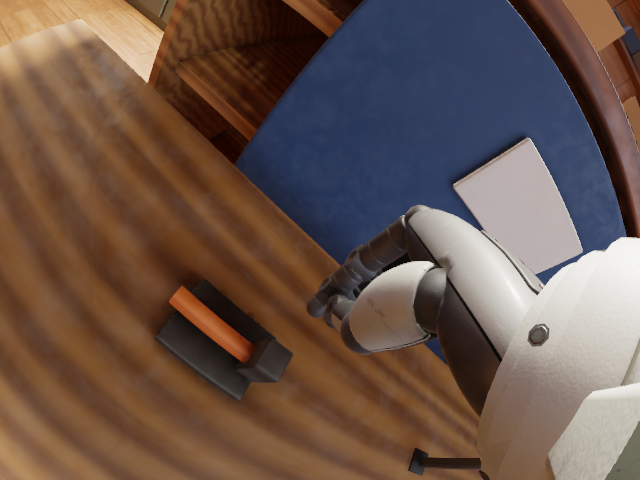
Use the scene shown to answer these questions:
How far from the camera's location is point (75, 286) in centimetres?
20.0

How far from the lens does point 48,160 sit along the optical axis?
0.213 meters

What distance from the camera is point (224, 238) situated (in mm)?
323

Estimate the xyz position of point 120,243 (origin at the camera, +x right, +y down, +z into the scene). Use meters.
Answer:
(-0.199, 0.004, 0.244)

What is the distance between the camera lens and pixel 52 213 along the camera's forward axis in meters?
0.204

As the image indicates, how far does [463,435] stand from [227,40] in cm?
113.1

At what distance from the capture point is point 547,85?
27.2cm

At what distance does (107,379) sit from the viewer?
0.613ft

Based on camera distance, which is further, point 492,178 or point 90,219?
point 492,178

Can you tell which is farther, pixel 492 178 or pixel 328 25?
pixel 328 25

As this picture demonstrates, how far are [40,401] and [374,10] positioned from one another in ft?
1.889

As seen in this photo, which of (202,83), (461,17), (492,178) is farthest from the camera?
(202,83)

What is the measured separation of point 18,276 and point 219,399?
230 mm

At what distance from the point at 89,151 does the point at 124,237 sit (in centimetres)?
12.0

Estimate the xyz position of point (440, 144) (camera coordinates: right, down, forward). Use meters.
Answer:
(0.183, -0.145, 0.402)

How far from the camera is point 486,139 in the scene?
0.364 m

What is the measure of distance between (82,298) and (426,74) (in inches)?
19.11

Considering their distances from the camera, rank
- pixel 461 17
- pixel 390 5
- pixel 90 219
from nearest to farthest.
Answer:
pixel 90 219 → pixel 461 17 → pixel 390 5

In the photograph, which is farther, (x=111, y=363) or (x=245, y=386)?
(x=245, y=386)

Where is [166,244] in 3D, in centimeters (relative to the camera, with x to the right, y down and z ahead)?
(-16.1, 0.5, 27.6)

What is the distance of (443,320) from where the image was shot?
6.4 centimetres

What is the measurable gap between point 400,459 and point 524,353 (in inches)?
16.82

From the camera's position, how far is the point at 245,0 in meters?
0.560
